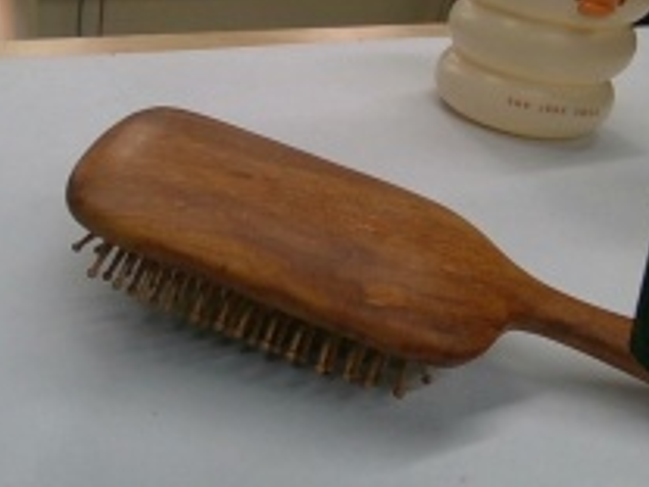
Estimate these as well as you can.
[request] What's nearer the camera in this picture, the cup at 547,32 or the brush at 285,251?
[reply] The brush
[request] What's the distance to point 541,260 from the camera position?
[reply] 291 mm
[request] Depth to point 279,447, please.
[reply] 182 mm
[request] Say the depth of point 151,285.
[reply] 188 mm
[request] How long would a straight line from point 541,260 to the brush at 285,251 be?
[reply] 146 mm
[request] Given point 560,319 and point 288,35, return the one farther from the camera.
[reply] Point 288,35
